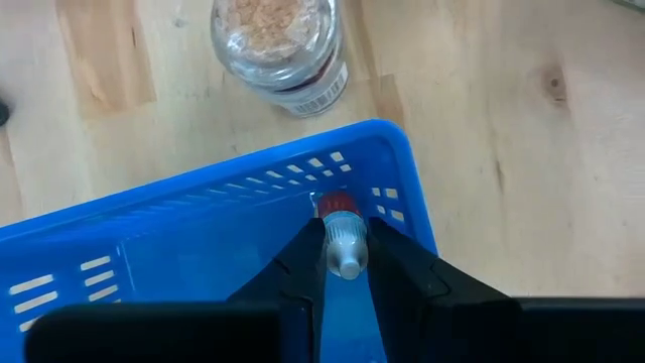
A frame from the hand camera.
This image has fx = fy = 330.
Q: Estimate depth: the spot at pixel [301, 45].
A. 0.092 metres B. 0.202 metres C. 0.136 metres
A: A. 0.092 metres
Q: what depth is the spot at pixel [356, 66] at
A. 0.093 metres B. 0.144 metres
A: B. 0.144 metres
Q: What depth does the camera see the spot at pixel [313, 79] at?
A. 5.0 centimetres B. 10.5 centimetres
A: B. 10.5 centimetres
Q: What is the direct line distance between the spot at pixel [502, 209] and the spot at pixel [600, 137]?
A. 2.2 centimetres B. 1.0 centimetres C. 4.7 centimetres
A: C. 4.7 centimetres
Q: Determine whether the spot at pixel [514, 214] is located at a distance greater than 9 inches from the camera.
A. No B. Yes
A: A. No
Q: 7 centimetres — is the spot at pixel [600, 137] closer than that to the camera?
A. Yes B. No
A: B. No
